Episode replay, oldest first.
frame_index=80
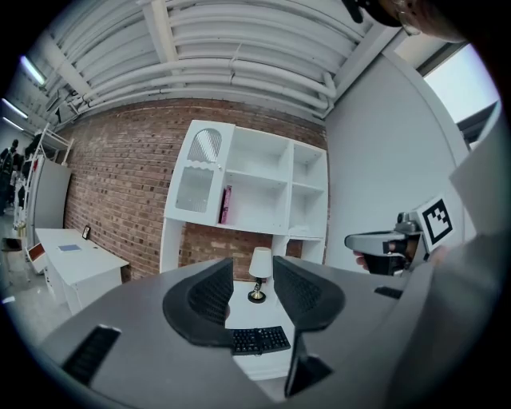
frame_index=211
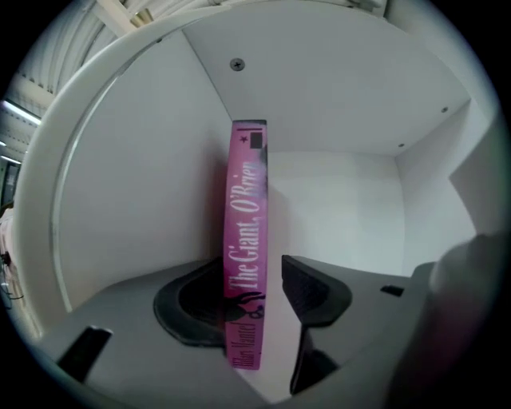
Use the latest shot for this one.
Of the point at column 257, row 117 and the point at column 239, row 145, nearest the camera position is the point at column 239, row 145.
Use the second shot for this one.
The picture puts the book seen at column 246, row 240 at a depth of 0.078 m.
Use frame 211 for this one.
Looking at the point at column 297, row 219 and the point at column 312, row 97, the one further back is the point at column 297, row 219.
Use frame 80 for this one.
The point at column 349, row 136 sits 0.923 m from the camera.
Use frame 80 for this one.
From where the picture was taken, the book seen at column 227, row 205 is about 0.728 m away.
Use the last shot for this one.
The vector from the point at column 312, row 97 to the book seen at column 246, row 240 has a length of 0.185 m.
